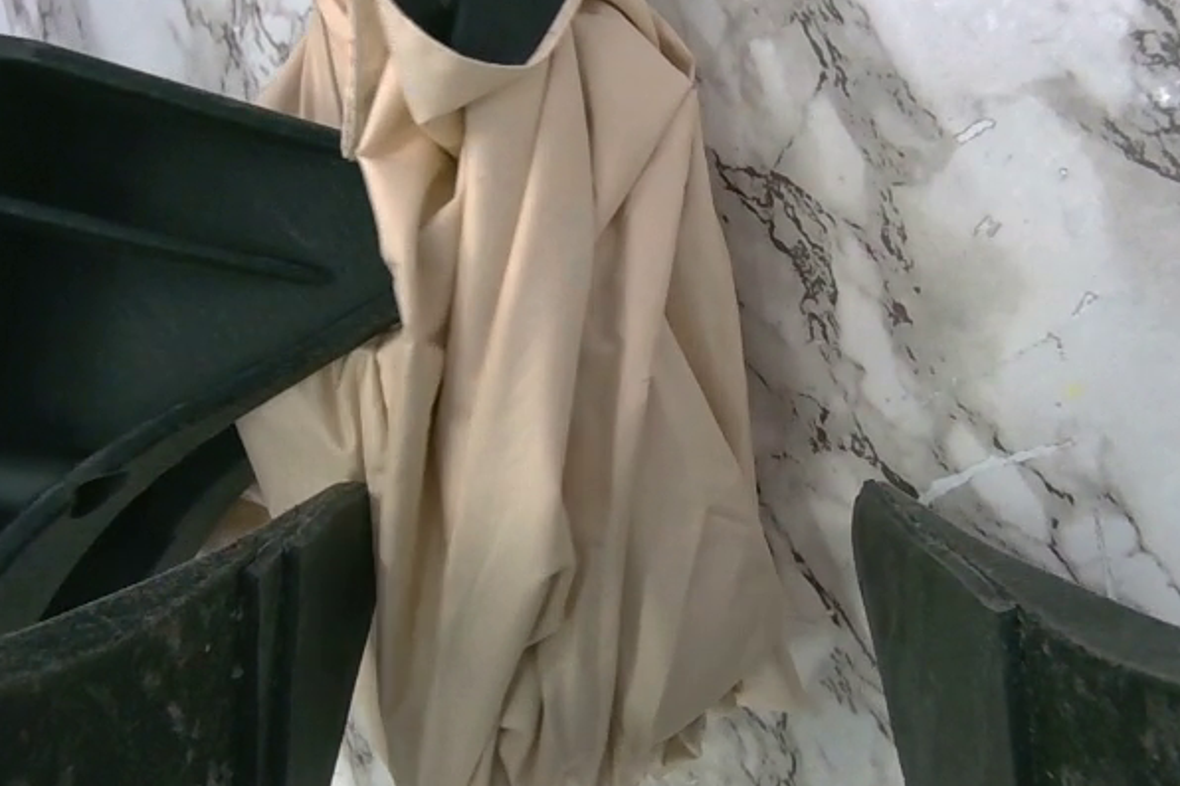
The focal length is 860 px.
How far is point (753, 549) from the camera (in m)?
0.144
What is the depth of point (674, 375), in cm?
14.0
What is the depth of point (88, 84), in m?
0.122
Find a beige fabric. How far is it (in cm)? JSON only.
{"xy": [533, 422], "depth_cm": 11.9}
